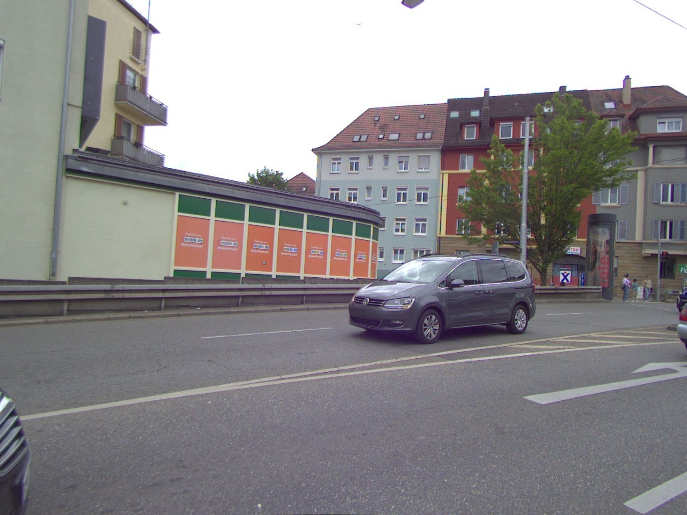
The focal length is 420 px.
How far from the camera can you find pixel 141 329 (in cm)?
782

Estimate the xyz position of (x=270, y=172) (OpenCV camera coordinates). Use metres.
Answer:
(-8.55, -9.60, 49.27)

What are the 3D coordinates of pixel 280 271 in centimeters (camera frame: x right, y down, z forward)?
(-226, 48, 1494)

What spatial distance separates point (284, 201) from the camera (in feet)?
49.2

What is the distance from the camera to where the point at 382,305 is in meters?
8.40

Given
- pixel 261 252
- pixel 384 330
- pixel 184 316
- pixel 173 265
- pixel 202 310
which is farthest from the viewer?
pixel 261 252

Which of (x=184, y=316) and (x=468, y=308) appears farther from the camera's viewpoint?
(x=184, y=316)

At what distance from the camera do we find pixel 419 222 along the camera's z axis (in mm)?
46106

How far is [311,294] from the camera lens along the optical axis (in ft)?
44.2

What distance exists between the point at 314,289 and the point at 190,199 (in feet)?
15.3

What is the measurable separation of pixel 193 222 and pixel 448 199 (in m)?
36.2

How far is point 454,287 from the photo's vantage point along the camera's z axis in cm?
842

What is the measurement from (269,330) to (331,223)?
855cm

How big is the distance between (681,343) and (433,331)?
4078mm

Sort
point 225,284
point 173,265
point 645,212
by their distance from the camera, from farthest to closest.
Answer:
point 645,212
point 173,265
point 225,284

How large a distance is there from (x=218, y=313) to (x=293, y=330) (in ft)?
10.0

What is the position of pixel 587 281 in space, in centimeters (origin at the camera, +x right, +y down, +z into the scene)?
(1425, 135, 2524)

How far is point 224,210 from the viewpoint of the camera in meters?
13.6

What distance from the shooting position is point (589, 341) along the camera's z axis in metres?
8.24

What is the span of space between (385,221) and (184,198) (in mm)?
35278

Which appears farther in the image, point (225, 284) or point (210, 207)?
point (210, 207)

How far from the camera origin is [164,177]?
1224 cm

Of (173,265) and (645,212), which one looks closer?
(173,265)
